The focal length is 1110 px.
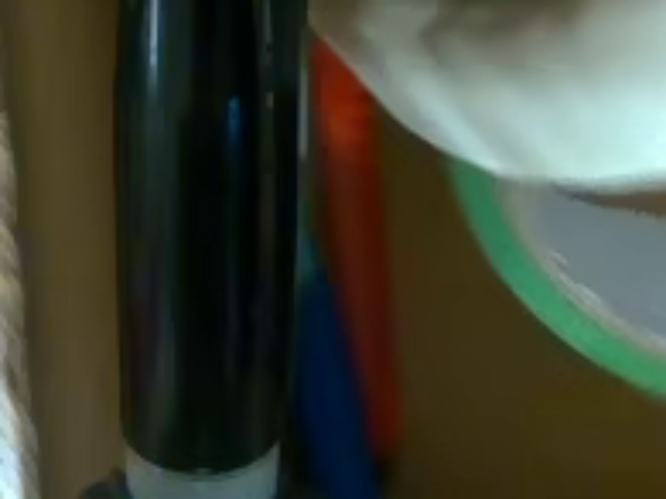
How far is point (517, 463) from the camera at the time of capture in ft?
0.697

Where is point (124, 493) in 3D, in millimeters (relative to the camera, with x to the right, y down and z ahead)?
(-17, 19, 88)

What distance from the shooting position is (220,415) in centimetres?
8.6

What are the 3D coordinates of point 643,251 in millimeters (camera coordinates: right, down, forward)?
(48, 0, 182)

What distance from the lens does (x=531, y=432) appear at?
21.0 cm

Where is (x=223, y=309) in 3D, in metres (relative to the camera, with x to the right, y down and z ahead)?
(-0.008, 0.004, 0.084)

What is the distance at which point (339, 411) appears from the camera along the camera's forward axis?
203 mm

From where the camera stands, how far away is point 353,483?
207 mm

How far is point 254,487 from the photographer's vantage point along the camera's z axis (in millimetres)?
89

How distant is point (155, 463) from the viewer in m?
0.087

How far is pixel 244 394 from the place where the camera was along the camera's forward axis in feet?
0.283

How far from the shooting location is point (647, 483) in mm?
215
